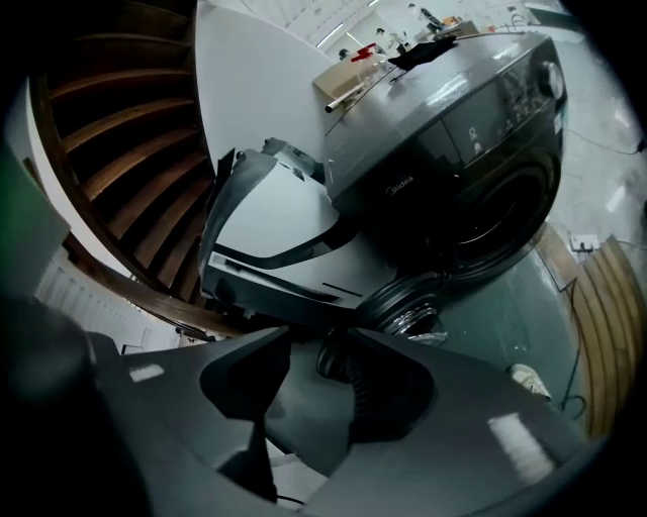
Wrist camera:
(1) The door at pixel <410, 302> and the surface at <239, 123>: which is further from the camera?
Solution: the surface at <239, 123>
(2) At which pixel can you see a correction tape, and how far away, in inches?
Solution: no correction tape in view
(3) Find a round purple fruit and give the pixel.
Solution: no round purple fruit in this image
